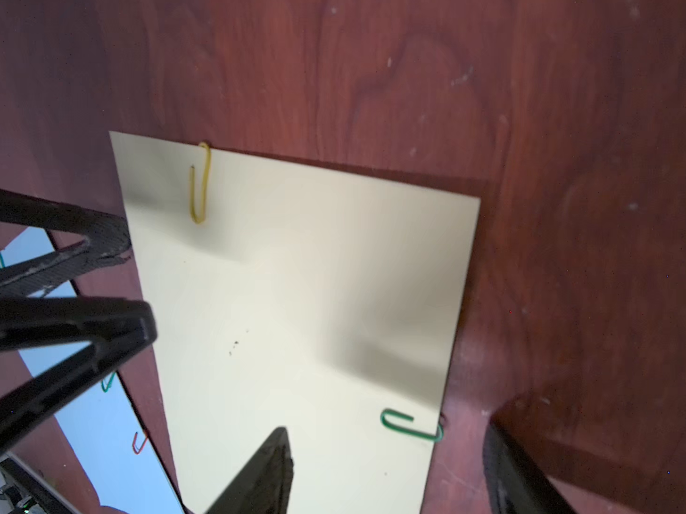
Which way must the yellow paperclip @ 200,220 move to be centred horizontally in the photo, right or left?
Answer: right
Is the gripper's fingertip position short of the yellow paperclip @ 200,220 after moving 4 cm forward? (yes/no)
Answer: yes
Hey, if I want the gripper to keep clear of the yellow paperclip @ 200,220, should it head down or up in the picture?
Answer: down
